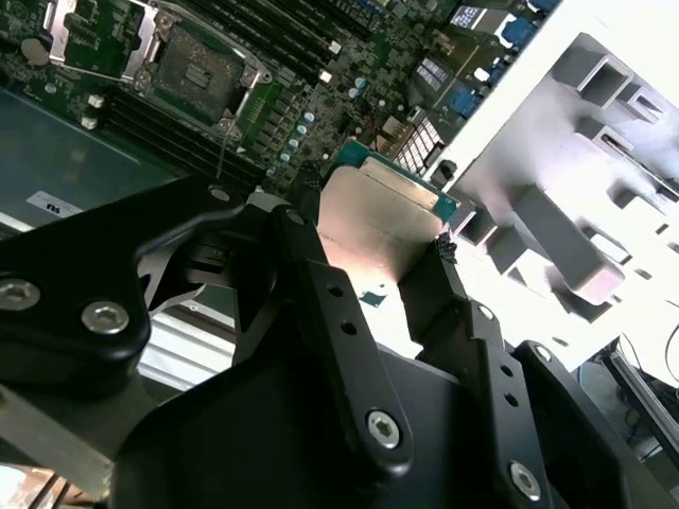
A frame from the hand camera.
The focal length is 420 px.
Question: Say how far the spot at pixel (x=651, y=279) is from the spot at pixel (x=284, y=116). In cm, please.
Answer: 43.3 centimetres

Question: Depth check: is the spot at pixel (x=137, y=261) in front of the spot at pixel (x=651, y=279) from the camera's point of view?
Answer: yes

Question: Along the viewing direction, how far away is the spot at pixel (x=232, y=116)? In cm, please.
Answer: 35.0 centimetres

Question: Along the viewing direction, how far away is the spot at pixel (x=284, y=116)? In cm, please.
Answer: 35.1 centimetres

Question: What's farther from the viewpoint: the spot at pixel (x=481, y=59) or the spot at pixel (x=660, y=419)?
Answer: the spot at pixel (x=660, y=419)

